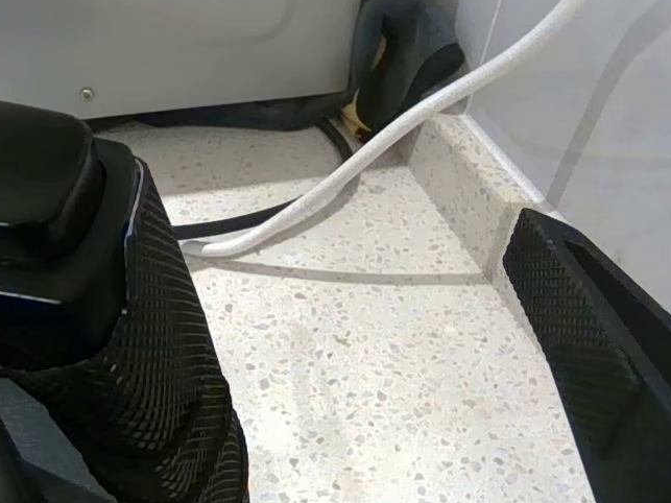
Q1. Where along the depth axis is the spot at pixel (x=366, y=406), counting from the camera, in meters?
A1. approximately 0.286 meters

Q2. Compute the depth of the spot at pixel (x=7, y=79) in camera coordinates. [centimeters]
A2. approximately 29.2 centimeters

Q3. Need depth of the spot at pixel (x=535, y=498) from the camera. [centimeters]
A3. approximately 26.4 centimeters

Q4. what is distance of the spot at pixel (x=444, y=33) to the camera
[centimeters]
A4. approximately 34.5 centimeters

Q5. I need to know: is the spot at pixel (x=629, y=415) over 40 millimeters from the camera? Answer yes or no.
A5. yes

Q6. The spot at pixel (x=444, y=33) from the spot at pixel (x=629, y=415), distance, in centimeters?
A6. approximately 28.0 centimeters

